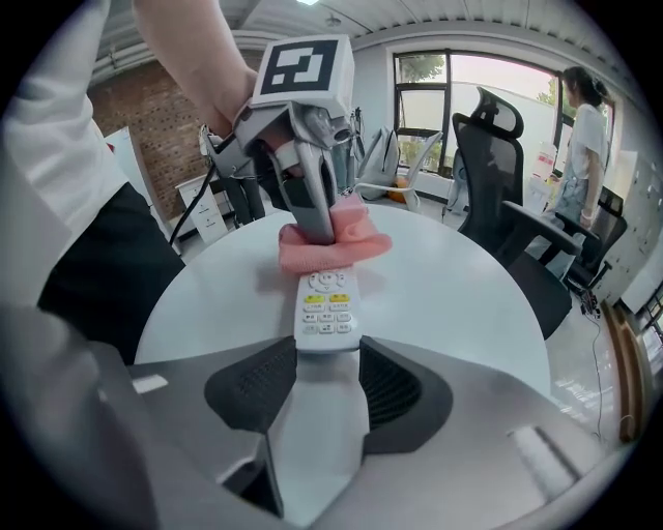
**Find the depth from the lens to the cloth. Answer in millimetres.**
148mm

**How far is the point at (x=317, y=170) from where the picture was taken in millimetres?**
123mm

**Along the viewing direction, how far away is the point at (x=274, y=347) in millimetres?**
93mm

